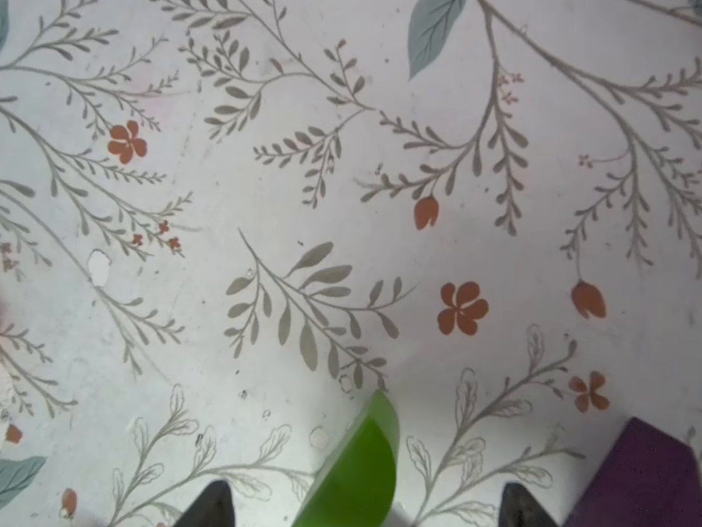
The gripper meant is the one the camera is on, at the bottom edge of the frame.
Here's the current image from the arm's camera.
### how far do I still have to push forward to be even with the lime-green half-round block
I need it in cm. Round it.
1 centimeter

